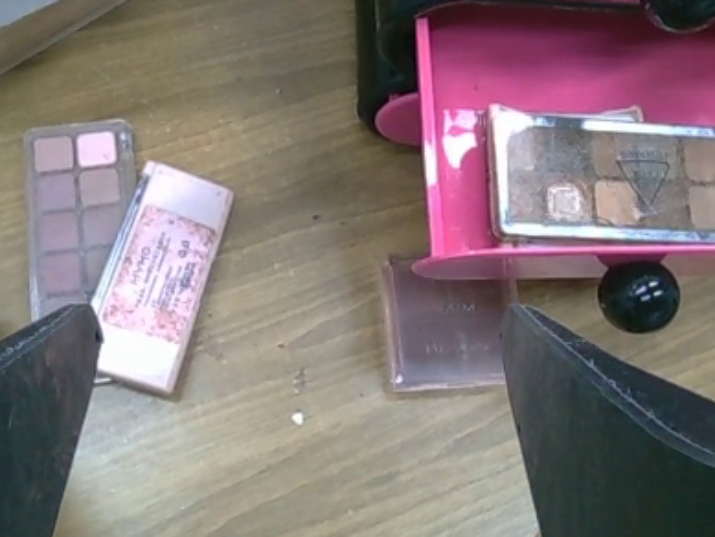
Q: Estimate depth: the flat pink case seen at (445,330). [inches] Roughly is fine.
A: 14 inches
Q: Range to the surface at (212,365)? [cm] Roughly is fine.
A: 34 centimeters
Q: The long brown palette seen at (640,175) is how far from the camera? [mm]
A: 303 millimeters
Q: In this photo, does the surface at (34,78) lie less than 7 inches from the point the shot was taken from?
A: Nope
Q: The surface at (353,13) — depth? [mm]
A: 411 millimeters
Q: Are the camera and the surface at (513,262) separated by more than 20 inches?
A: Nope
